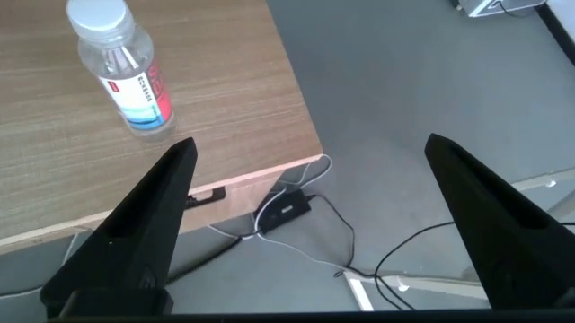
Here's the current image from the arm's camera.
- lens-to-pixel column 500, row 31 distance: 174.3 cm
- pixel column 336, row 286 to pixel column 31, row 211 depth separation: 81.7 cm
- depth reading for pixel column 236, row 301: 104.2 cm
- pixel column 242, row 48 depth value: 45.2 cm
